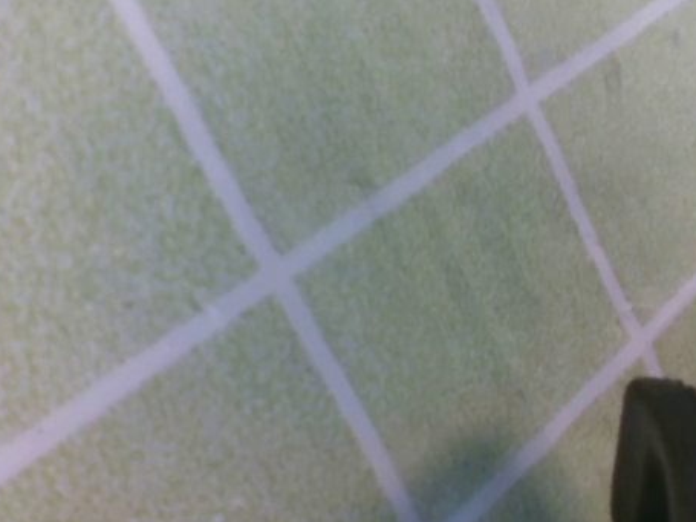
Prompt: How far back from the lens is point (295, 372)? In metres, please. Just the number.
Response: 0.172

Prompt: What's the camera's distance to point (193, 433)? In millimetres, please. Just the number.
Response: 160

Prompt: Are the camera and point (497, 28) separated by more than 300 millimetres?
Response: no

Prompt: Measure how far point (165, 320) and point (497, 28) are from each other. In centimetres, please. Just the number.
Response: 10.1

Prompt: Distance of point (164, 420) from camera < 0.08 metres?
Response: no

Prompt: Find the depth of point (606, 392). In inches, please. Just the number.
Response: 8.5

